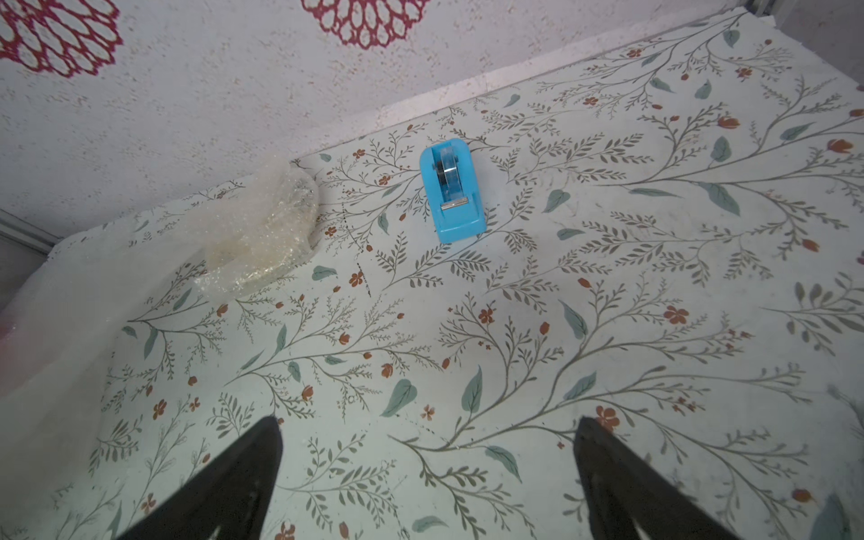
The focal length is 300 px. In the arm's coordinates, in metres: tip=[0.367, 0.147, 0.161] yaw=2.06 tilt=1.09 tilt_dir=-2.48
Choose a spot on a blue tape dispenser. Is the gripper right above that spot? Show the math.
Blue tape dispenser: at (445, 160)
Where the gripper would land: (494, 463)
Offset right in the picture ~ -0.013 m
Offset up in the picture ~ 0.236 m
Picture right, in the arm's axes = (cos(yaw), sin(yaw)) = (cos(2.06), sin(2.06)) = (-0.470, 0.883)
Picture up, in the arm's axes = (-sin(yaw), cos(yaw)) = (-0.883, -0.470)
Move = offset right * picture right + offset up * picture up = -0.013 * (-0.470, 0.883) + 0.236 * (-0.883, -0.470) = (-0.202, -0.122) m
Goal = tip + move = (0.367, 0.147) + (-0.202, -0.122) = (0.165, 0.025) m
Length of the move = sqrt((-0.202)**2 + (-0.122)**2) = 0.236 m
Lined up (within 0.02 m)? 0.236 >= 0.02, so no
